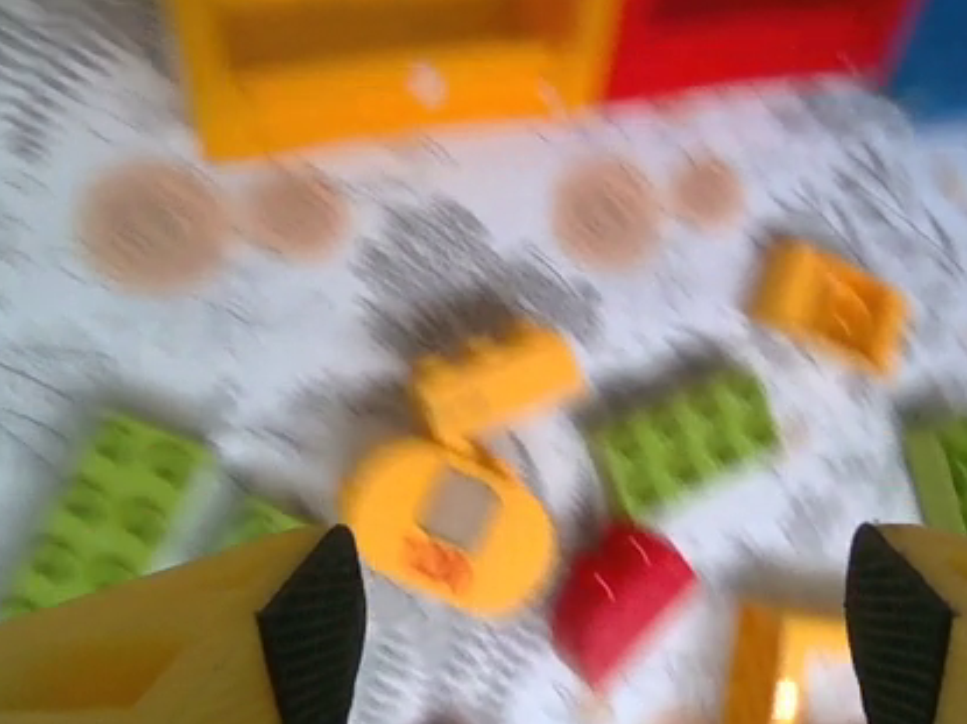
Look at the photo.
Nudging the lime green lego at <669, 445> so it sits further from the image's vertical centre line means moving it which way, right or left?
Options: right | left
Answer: right
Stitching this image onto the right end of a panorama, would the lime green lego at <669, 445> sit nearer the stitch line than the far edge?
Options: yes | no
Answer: no
